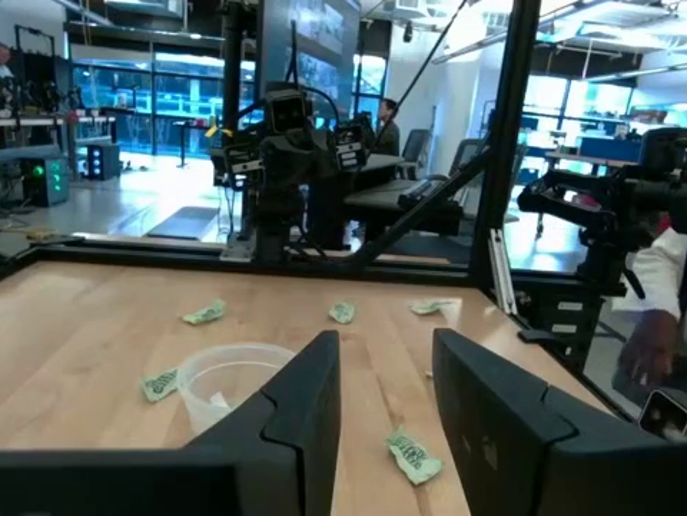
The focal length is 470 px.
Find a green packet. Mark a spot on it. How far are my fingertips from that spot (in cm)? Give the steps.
Where the fingertips would meet: at (383, 343), depth ≈ 11.0 cm
Green packet: at (420, 466), depth ≈ 35.6 cm
Ahead = object depth − fingertip depth = 35.6 − 11.0 = 24.6 cm
Right of the fingertips ≈ 5.1 cm
Down from the fingertips ≈ 13.8 cm
Distance = √(ahead² + right² + down²) = √(24.6² + 5.1² + 13.8²) = 28.7 cm
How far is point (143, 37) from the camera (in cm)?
477.1
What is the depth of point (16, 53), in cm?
423.0
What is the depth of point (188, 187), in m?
4.796
